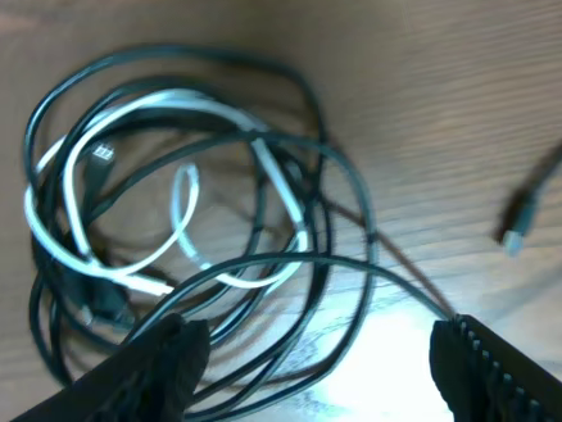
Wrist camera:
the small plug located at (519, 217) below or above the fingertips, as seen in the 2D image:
Above.
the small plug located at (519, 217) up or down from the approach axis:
Down.
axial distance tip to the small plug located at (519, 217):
123 mm.
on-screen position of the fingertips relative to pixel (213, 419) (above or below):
Above.
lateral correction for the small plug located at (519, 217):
Right: 106 mm.
